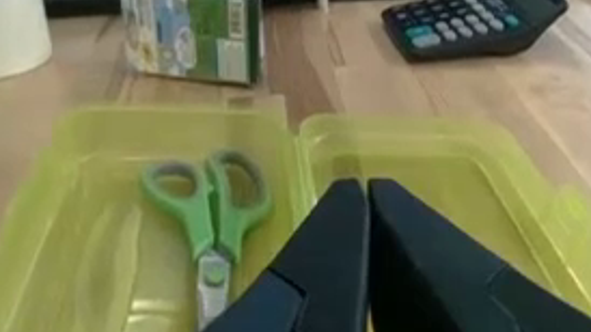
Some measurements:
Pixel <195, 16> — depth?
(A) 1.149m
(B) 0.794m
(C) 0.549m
C
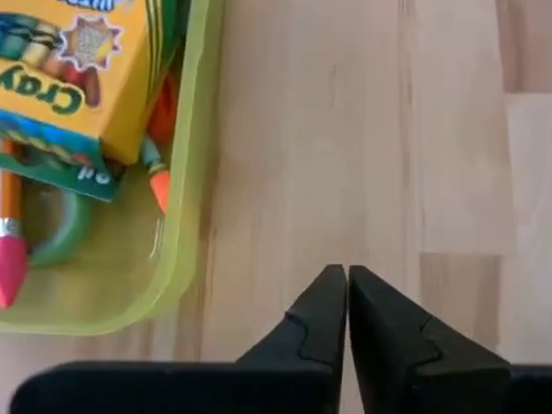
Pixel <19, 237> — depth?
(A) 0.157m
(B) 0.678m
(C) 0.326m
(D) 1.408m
A
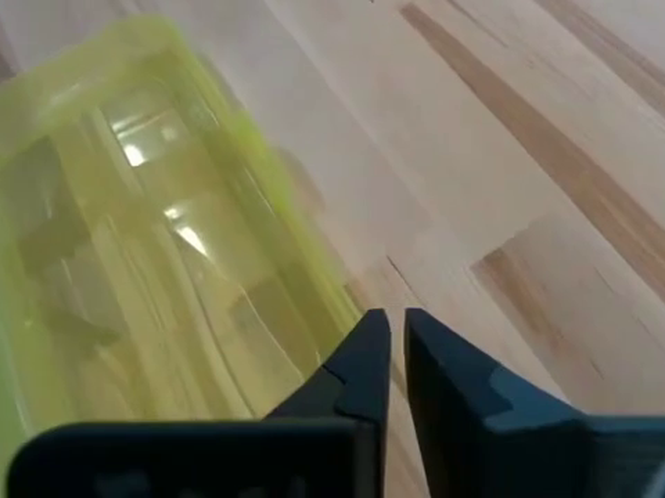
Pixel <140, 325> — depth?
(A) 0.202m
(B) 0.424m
A
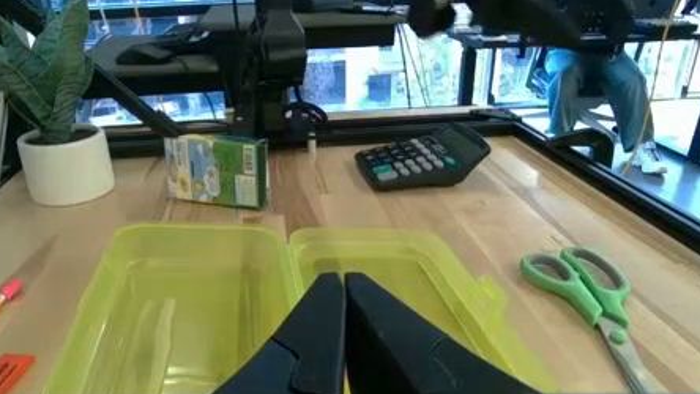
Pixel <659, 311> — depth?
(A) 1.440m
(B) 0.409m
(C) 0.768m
B
